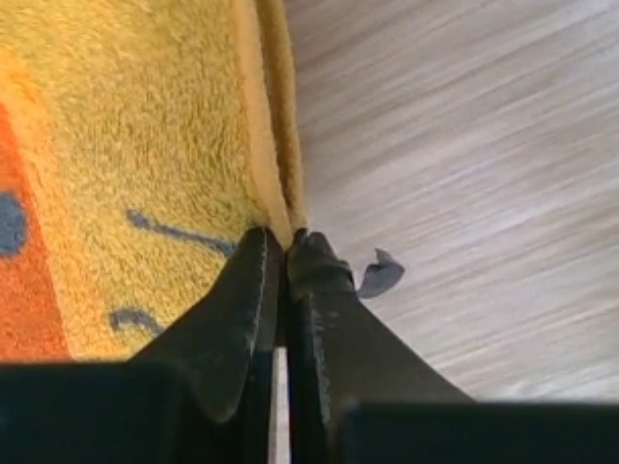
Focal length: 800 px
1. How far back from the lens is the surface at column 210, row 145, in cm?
Maybe 18 cm.
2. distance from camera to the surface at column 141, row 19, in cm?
The camera is 17 cm from the surface at column 141, row 19.
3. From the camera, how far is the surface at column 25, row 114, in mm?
It's about 184 mm away.
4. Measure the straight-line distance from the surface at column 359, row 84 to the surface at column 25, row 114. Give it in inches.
Approximately 3 in.
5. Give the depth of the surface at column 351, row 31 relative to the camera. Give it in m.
The surface at column 351, row 31 sits about 0.17 m away.
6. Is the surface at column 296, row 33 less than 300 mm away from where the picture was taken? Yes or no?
yes
